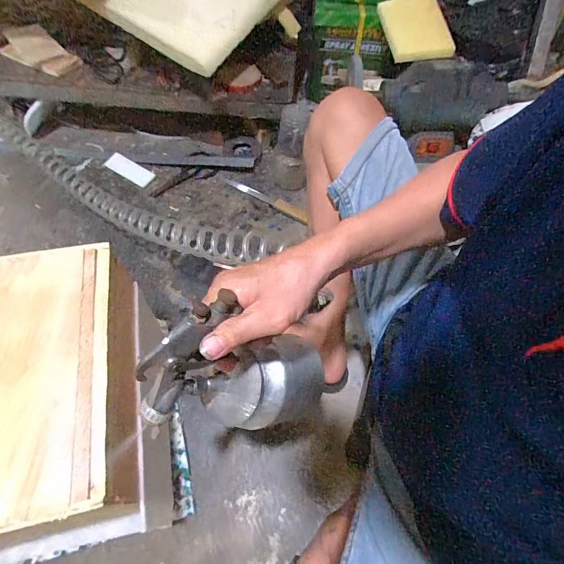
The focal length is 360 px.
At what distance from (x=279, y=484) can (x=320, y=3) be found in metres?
1.14

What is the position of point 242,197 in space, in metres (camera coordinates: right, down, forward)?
(-0.106, -0.229, 0.966)

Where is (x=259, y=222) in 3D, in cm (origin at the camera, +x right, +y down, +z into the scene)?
(-5.8, -15.3, 92.6)

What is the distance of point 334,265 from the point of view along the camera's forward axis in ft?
0.95

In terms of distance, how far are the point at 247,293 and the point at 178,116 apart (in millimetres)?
861

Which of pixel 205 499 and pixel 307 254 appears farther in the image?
pixel 205 499

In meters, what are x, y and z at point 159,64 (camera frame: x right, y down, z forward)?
(-0.314, -0.559, 0.922)

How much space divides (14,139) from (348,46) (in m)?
0.97

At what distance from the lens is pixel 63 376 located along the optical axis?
381 millimetres

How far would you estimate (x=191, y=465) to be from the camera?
0.62 metres

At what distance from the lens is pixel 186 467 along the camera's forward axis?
620 mm

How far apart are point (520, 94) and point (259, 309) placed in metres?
0.98

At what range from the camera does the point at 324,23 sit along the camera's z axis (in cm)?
96.7

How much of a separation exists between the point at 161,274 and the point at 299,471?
0.51m

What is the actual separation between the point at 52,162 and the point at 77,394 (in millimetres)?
837

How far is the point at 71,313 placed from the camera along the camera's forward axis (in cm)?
41.8

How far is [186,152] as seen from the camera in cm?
103.5

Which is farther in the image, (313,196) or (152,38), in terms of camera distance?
(152,38)

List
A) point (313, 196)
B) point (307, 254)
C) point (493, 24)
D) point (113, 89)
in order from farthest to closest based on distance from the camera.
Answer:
point (493, 24) > point (113, 89) > point (313, 196) > point (307, 254)

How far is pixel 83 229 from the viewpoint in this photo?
863 millimetres

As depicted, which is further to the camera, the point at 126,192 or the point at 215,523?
the point at 126,192

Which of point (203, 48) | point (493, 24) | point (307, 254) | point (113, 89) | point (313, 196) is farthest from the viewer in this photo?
point (493, 24)

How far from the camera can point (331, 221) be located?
0.55 m
